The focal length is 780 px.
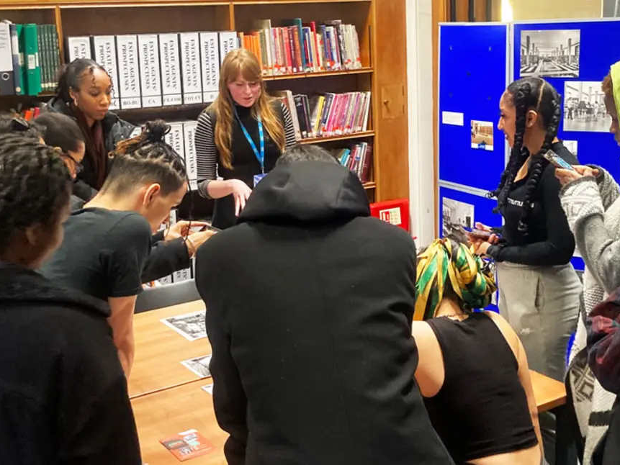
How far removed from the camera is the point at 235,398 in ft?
4.98

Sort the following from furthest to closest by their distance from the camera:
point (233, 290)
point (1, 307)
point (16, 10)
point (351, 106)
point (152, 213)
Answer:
point (351, 106)
point (16, 10)
point (152, 213)
point (233, 290)
point (1, 307)

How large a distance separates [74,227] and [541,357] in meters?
1.81

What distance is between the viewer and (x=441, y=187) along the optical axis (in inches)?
194

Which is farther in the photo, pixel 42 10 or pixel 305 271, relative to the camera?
pixel 42 10

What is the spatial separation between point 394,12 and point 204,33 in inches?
54.7

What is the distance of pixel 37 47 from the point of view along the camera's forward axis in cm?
386

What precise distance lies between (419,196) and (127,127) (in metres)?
2.40

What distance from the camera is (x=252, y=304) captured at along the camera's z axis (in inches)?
56.0

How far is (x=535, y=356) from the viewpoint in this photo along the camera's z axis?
9.53ft

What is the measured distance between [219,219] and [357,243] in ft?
7.33

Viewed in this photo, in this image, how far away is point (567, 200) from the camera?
8.05ft

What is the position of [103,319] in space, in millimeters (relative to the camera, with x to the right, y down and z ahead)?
(-347, 146, 1316)

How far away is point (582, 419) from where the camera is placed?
2139mm

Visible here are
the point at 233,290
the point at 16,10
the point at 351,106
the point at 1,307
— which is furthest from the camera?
the point at 351,106

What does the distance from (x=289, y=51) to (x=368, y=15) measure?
0.66m

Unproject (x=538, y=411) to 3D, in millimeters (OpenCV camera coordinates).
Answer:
(638, 499, 2167)

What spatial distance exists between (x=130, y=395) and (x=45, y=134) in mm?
919

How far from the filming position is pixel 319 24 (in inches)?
194

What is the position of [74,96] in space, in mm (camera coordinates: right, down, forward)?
(-1071, -621, 3565)

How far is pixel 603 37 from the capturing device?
3.82 m

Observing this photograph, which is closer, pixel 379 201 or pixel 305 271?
pixel 305 271

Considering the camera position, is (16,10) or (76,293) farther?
(16,10)
